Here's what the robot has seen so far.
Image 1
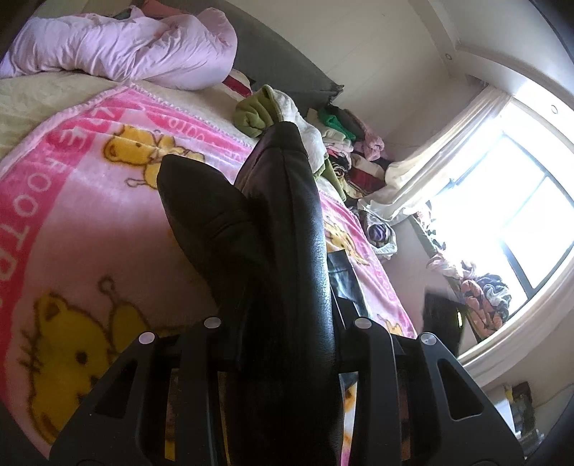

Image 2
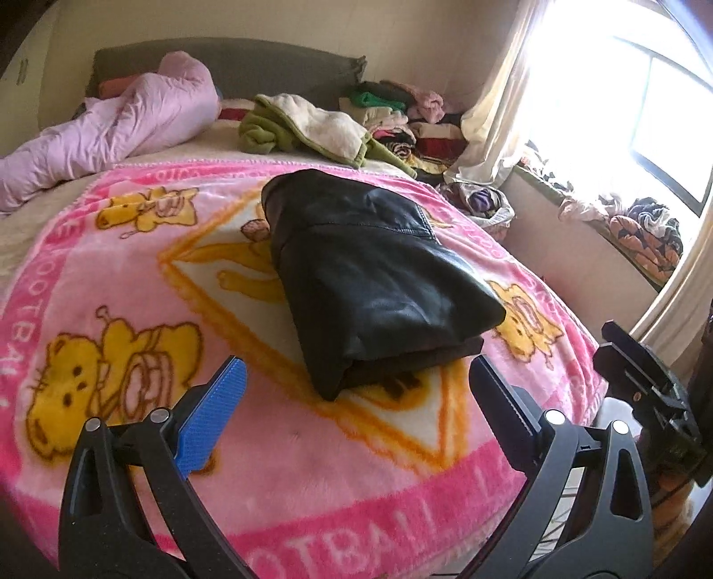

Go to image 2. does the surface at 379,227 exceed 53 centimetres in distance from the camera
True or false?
false
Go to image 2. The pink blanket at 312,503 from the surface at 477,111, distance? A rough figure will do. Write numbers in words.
two hundred twenty-four centimetres
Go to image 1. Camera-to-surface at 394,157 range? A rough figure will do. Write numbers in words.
one hundred ninety-four centimetres
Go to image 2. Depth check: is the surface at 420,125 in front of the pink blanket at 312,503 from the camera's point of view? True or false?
false
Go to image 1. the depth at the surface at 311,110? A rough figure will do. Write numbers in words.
one hundred eighty-six centimetres
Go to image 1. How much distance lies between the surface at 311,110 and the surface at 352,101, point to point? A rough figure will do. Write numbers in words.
sixty-one centimetres
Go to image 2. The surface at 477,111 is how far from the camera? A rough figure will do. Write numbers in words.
one hundred sixty centimetres
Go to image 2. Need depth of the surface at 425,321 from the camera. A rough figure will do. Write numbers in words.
twenty-four centimetres
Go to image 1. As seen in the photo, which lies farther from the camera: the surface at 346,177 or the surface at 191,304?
the surface at 346,177
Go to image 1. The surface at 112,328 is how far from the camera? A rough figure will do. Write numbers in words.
fourteen centimetres
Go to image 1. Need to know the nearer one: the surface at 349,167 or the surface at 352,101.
the surface at 349,167
